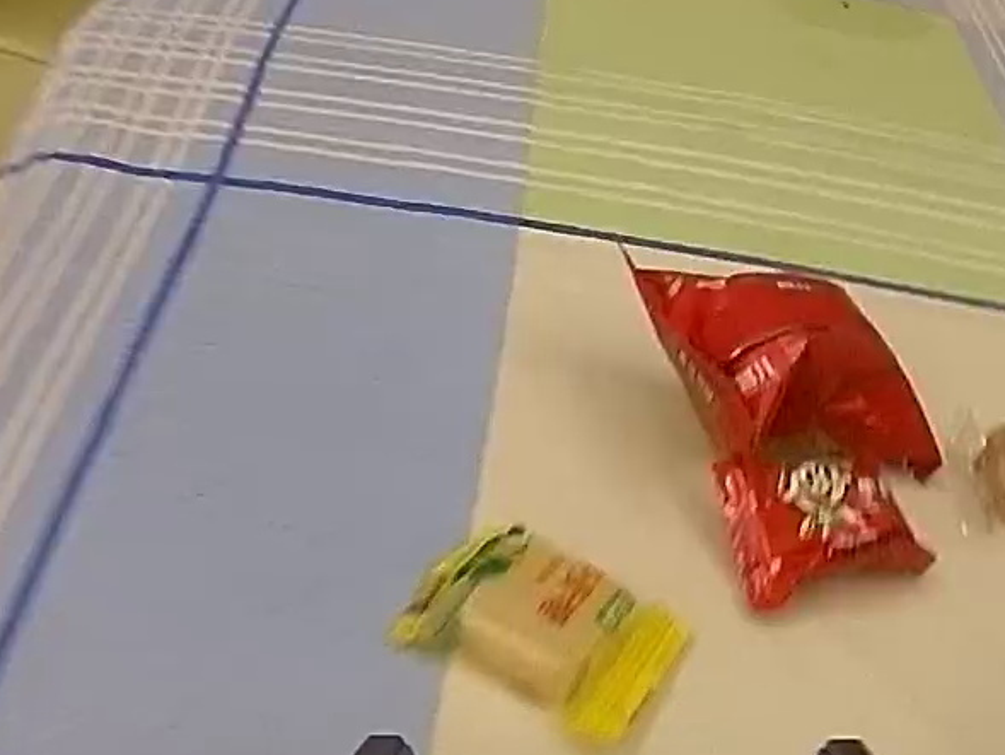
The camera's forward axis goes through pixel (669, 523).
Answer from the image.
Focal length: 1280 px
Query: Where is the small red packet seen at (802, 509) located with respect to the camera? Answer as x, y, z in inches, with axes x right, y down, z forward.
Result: (1.3, 0.4, 9.3)
